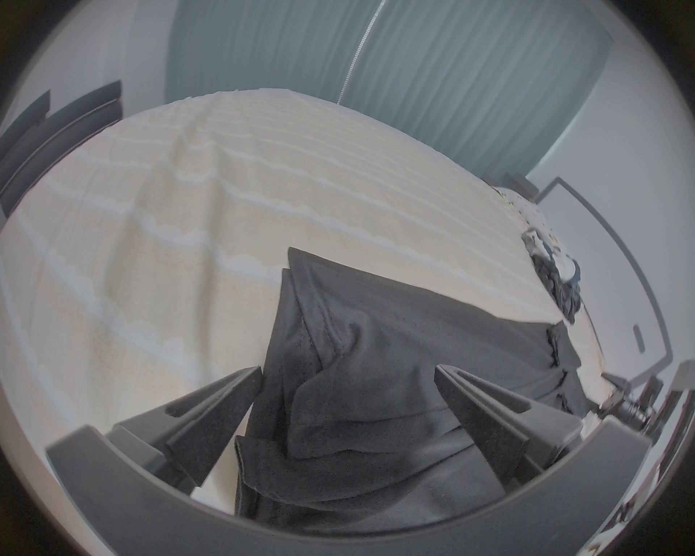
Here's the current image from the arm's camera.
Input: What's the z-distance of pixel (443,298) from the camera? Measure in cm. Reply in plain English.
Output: I'd say 17.4 cm.
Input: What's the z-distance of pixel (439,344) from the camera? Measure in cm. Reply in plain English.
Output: I'd say 13.6 cm.
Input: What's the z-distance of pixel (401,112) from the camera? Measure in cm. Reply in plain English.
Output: I'd say 100.5 cm.
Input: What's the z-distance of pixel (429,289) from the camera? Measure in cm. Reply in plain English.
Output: I'd say 18.5 cm.
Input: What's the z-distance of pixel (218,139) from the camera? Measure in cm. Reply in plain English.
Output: I'd say 21.0 cm.
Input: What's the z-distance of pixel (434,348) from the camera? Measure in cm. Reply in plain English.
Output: I'd say 13.4 cm.
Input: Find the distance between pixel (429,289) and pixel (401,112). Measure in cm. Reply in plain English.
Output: Somewhere around 145.0 cm.
